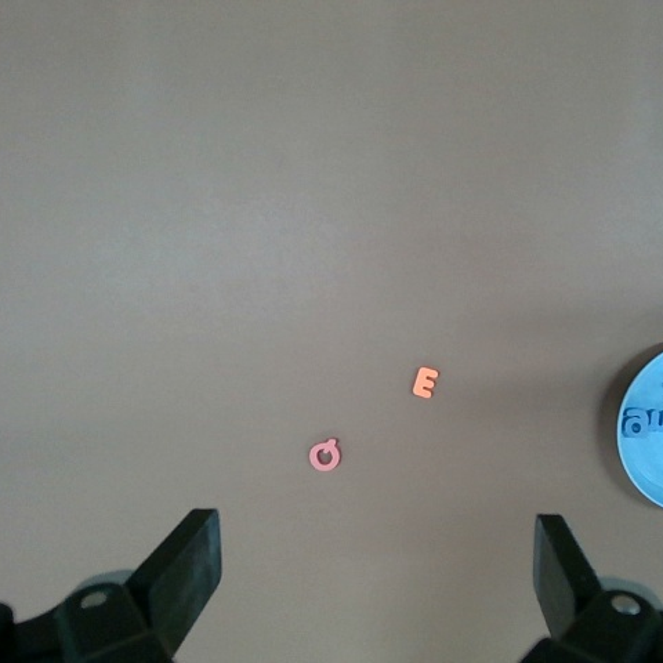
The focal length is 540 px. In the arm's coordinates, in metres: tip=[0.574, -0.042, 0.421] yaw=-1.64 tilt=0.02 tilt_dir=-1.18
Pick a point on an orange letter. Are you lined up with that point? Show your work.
Orange letter: at (424, 383)
Going straight down, the gripper lands at: (397, 362)
Error right in the image ≈ 0.030 m
Error up in the image ≈ -0.023 m
Image right, in the arm's axes = (cos(yaw), sin(yaw)) = (cos(-1.64), sin(-1.64)) = (-0.069, -0.998)
Image up, in the arm's axes = (-sin(yaw), cos(yaw)) = (0.998, -0.069)
Move = error right · image right + error up · image up = 0.030 · (-0.069, -0.998) + (-0.023) · (0.998, -0.069) = (-0.025, -0.028) m
Goal = tip + move = (0.574, -0.042) + (-0.025, -0.028) = (0.549, -0.070) m
Distance to move = √((-0.025)² + (-0.028)²) = 0.038 m
Lined up (within 0.02 m)? 0.038 ≥ 0.02, so no
